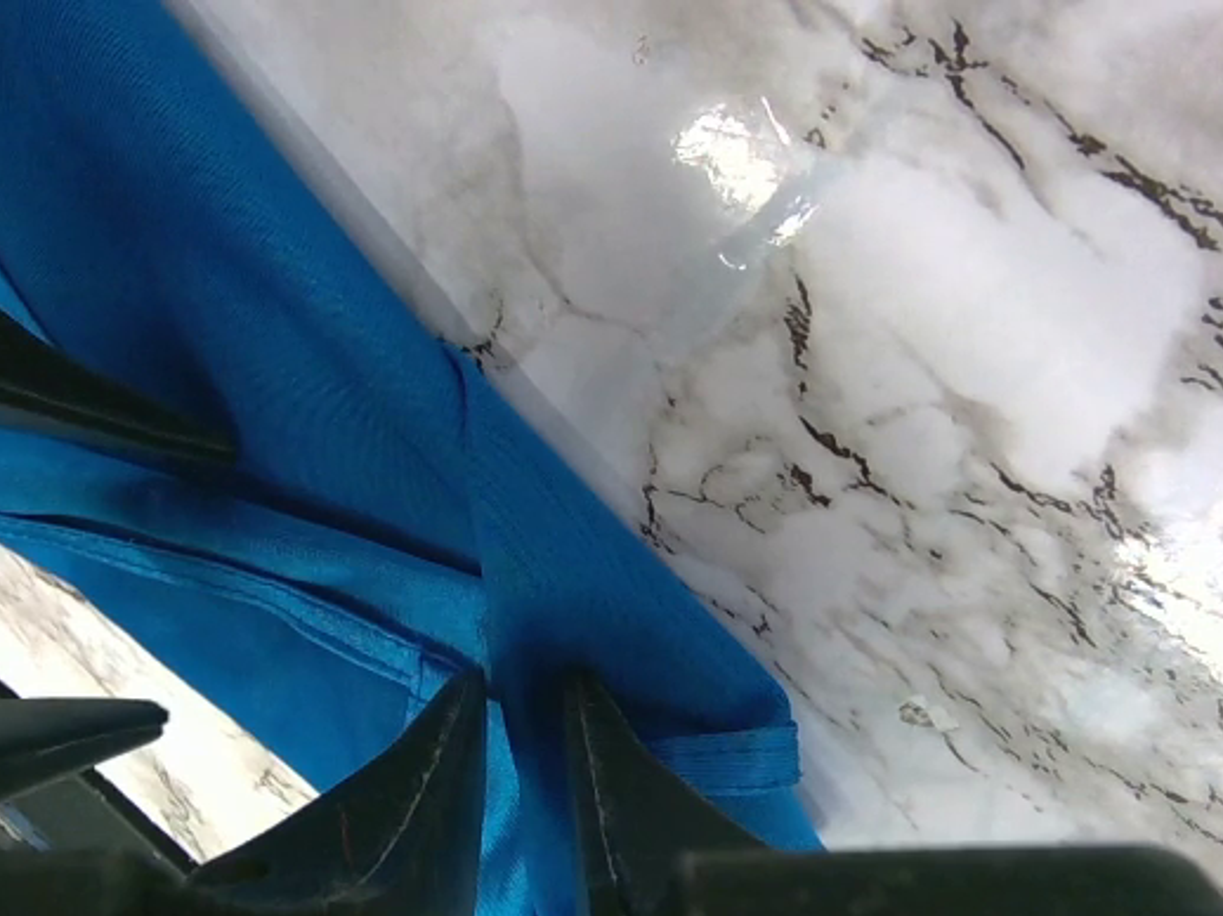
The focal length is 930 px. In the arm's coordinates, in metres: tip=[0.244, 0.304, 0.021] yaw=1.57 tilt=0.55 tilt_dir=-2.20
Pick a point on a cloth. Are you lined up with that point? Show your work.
Cloth: at (393, 541)
Where the gripper would land: (525, 694)
Error right in the image ~ -0.027 m
Error up in the image ~ 0.019 m
Image right, in the arm's axes = (cos(yaw), sin(yaw)) = (cos(1.57), sin(1.57)) = (0.001, 1.000)
Image up, in the arm's axes = (-sin(yaw), cos(yaw)) = (-1.000, 0.001)
Move = error right * image right + error up * image up = -0.027 * (0.001, 1.000) + 0.019 * (-1.000, 0.001) = (-0.019, -0.027) m
Goal = tip + move = (0.244, 0.304) + (-0.019, -0.027) = (0.225, 0.277) m
Length of the move = sqrt((-0.019)**2 + (-0.027)**2) = 0.033 m
Lined up (within 0.02 m)? 0.033 >= 0.02, so no
